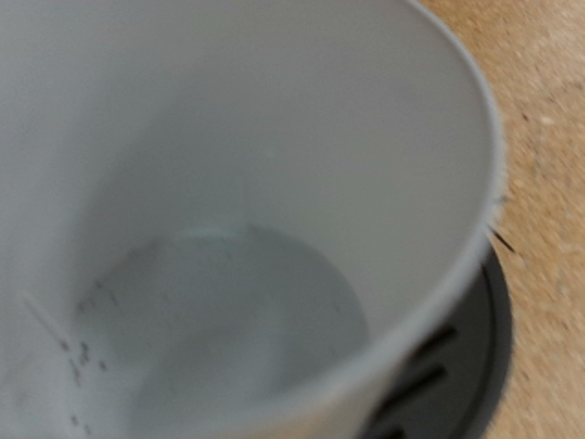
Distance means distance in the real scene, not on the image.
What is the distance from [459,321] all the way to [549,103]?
0.12 m

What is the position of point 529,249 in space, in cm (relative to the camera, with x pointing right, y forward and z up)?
(7.3, 18.1, -1.0)

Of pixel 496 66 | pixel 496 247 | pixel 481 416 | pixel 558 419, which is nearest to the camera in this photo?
pixel 481 416

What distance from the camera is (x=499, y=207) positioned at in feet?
0.63

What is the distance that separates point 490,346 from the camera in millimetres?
131

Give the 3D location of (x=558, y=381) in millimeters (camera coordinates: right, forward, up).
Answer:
(71, 157, -45)

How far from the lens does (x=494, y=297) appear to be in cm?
13.8

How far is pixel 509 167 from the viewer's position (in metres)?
0.20

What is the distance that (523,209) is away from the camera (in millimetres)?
190

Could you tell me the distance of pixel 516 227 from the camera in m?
0.19

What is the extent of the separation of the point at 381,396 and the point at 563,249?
0.09 m

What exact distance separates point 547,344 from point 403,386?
61 mm

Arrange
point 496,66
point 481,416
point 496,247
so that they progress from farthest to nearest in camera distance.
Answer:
point 496,66 → point 496,247 → point 481,416

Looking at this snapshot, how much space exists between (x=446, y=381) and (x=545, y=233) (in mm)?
82

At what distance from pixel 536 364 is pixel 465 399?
0.05 m

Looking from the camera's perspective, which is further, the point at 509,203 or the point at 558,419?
the point at 509,203

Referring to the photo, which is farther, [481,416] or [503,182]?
[503,182]

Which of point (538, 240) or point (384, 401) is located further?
point (538, 240)

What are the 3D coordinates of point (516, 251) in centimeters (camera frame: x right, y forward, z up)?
(6.9, 18.1, -1.0)

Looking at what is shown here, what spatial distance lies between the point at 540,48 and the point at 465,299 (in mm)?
150

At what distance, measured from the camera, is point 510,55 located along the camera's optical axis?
0.772 feet

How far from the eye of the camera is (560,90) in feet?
0.73

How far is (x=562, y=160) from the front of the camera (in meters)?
0.20
